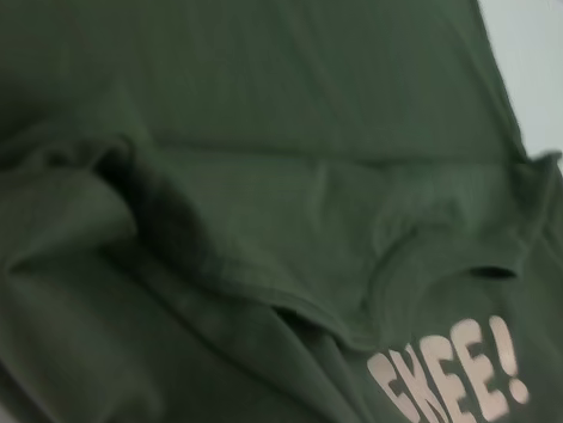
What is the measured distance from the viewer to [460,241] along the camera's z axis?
1.495 ft

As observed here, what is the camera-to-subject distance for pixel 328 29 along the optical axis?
401mm

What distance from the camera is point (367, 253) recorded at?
37.1cm

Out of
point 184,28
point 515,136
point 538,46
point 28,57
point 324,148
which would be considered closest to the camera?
point 28,57

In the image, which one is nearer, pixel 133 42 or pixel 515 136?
pixel 133 42

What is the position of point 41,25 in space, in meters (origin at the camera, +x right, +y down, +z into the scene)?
(-0.082, -0.064, 0.247)

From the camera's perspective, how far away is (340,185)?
0.366 meters

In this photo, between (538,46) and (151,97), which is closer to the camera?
(151,97)

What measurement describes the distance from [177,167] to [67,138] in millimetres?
51

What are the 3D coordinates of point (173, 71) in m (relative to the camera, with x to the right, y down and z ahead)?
(-0.044, -0.057, 0.295)

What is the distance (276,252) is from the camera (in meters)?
0.313

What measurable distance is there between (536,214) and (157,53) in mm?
367

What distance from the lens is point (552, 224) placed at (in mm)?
606

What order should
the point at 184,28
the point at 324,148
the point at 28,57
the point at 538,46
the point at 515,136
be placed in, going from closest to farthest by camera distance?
the point at 28,57 → the point at 184,28 → the point at 324,148 → the point at 515,136 → the point at 538,46

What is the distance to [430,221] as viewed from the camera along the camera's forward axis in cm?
43.4

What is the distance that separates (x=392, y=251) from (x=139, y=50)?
0.180 metres

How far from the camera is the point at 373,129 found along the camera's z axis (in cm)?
41.2

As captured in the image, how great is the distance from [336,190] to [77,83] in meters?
0.150

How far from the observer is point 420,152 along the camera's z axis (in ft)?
1.477

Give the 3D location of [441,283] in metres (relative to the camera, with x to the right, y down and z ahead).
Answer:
(0.094, 0.042, 0.431)

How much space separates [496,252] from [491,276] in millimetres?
17

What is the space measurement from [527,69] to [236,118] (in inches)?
17.96

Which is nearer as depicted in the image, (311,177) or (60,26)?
(60,26)
